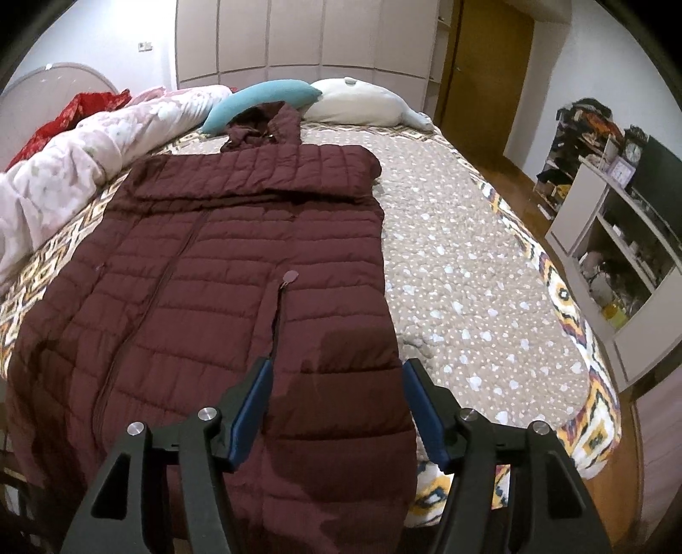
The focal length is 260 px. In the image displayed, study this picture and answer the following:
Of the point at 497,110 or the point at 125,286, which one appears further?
the point at 497,110

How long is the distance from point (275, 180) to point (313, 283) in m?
0.192

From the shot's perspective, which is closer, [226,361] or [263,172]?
[226,361]

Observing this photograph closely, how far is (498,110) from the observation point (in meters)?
1.960

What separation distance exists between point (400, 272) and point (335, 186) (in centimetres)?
14.7

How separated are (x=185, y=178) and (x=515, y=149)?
3.303 m

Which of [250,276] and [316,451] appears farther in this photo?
[250,276]

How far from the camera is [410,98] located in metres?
1.637

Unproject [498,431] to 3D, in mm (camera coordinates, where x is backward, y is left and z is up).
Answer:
(-66, -54, -45)

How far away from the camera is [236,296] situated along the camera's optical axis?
0.246 metres

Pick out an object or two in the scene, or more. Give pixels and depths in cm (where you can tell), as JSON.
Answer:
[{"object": "teal pillow", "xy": [260, 100]}, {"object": "dotted beige bedspread", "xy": [465, 264], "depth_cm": 32.8}]

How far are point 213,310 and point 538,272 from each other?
0.472m

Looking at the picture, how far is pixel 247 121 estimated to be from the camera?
610mm

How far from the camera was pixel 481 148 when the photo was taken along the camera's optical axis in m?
2.365

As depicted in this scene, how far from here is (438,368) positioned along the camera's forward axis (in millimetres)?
233

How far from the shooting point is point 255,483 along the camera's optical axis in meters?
0.147

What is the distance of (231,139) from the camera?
469 millimetres

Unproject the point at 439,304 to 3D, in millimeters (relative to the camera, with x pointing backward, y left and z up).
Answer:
(-282, -117, -11)
